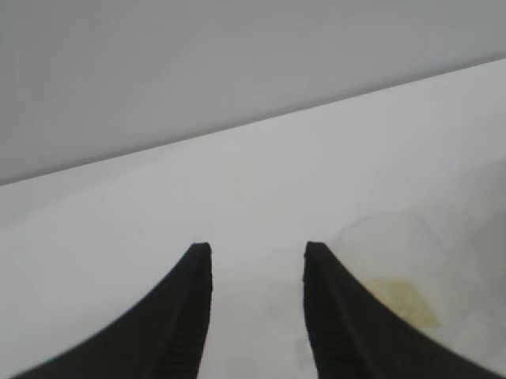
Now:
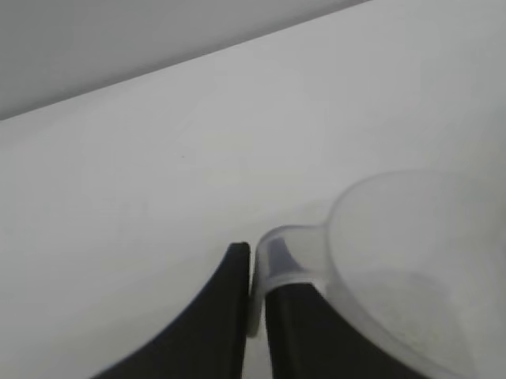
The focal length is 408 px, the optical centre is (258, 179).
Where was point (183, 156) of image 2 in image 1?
[235, 200]
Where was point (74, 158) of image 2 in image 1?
[154, 197]
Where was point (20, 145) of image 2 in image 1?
[111, 185]
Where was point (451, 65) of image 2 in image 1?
[430, 148]
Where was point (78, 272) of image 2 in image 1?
[162, 275]
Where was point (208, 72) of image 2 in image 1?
[252, 140]
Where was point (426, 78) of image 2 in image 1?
[412, 156]
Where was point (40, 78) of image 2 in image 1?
[128, 138]
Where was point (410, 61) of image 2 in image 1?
[401, 143]
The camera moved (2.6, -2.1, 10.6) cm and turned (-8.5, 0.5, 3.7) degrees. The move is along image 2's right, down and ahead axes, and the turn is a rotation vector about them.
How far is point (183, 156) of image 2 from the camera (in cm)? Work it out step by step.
In image 1: (235, 200)
Lens distortion: small
With the camera's turn undone = (235, 200) rotated by (8.5, -0.5, -3.7) degrees = (231, 141)
Disparity in x = 231 - 183 = 48 px
Pixels from centre = 231 - 258 = -27 px
Depth = (focal length × move right - pixels from centre × move ahead) / disparity = (408 × 2.6 - (-27) × 10.6) / 48 = (1060.8 - (-286.2)) / 48 = 1347 / 48 = 28.1 cm
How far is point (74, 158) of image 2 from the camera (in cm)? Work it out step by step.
In image 1: (154, 197)
Lens distortion: small
With the camera's turn undone = (154, 197) rotated by (8.5, -0.5, -3.7) degrees = (149, 143)
Disparity in x = 149 - 74 = 75 px
Pixels from centre = 149 - 258 = -109 px
Depth = (focal length × move right - pixels from centre × move ahead) / disparity = (408 × 2.6 - (-109) × 10.6) / 75 = (1060.8 - (-1155.4)) / 75 = 2216.2 / 75 = 29.5 cm
